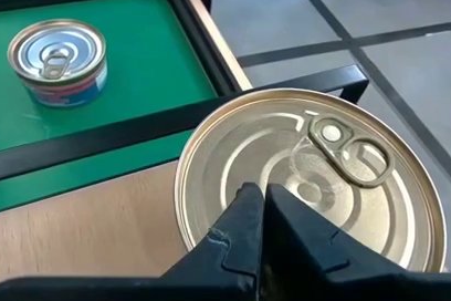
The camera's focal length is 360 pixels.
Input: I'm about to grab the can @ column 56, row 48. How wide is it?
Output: about 3.2 in
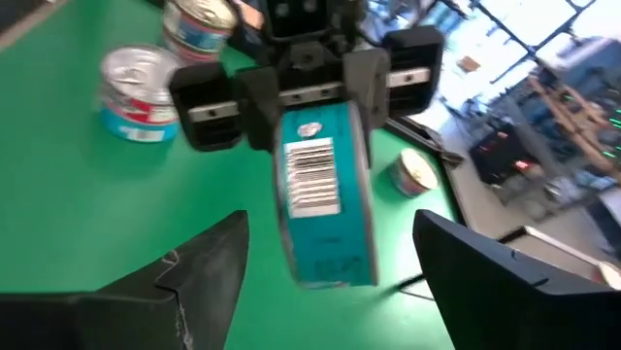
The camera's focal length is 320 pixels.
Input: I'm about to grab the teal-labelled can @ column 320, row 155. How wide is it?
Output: about 1.3 in
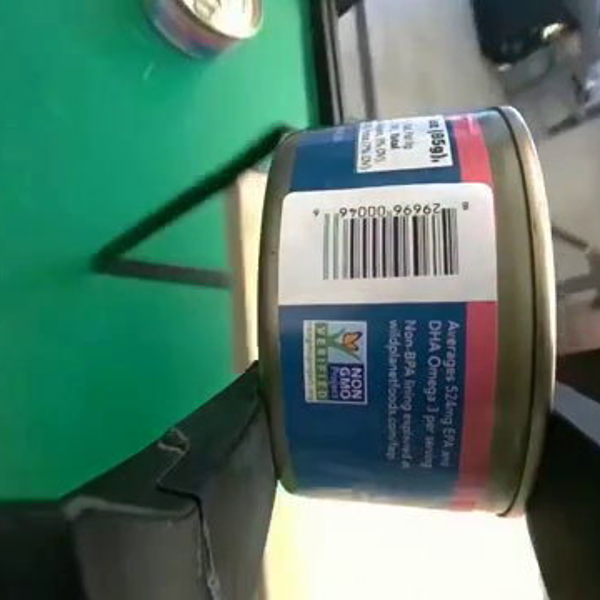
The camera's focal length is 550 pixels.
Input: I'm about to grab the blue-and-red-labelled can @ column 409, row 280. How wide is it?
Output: about 1.8 in
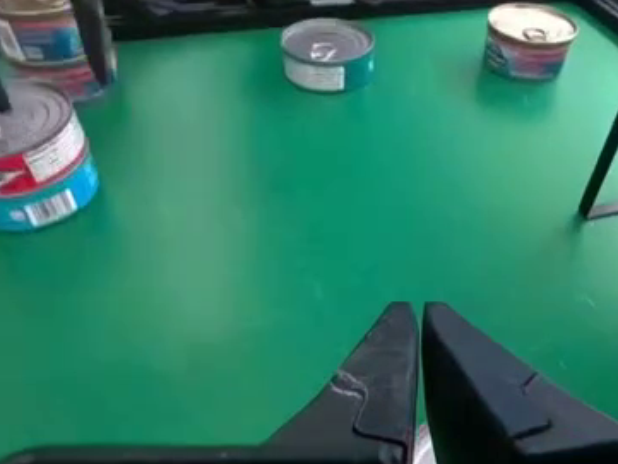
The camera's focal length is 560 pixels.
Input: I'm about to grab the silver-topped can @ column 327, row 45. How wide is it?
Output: about 3.1 in
